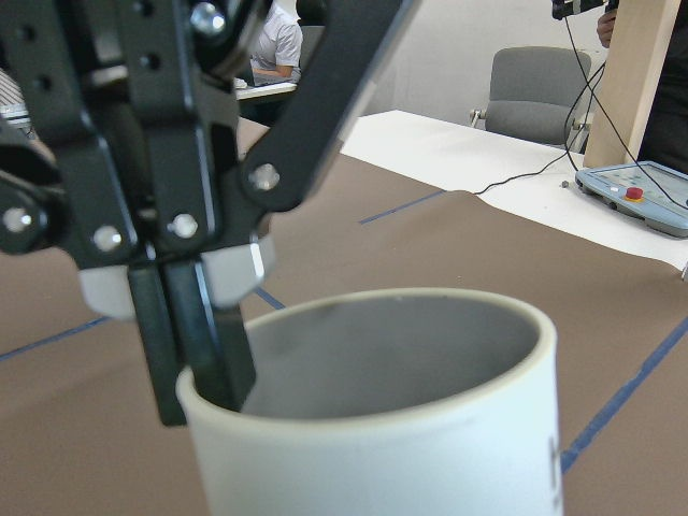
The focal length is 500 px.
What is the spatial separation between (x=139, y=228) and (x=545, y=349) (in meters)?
0.100

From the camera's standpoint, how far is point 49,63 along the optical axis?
0.366ft

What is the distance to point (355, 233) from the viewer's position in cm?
69.4

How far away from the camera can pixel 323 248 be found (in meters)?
0.657

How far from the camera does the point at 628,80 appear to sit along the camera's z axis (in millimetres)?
1098

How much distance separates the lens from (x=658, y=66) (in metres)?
1.094

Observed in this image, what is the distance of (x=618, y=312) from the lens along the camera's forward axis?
526mm

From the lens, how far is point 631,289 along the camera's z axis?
563mm

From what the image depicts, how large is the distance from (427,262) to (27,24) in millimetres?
542

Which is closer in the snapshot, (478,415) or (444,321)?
(478,415)

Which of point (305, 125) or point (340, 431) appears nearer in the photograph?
point (340, 431)

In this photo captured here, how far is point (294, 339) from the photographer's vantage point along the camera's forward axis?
14.5 cm

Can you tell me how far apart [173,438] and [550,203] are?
89.0cm

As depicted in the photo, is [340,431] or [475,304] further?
[475,304]

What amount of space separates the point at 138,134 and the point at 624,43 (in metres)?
1.242

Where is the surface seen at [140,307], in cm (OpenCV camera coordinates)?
(-5.1, 1.3, 12.4)

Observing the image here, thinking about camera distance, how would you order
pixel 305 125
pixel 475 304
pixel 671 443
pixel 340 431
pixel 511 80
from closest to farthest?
pixel 340 431
pixel 305 125
pixel 475 304
pixel 671 443
pixel 511 80

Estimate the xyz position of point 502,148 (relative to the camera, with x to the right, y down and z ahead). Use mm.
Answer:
(431, -295, 1363)

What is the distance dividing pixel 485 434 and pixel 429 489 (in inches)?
0.55

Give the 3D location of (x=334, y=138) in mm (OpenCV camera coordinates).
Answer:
(-2, -26, 109)

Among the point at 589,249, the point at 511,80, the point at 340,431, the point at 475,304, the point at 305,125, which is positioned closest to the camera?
the point at 340,431

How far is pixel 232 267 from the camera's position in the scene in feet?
0.394

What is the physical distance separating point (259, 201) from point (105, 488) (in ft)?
1.067
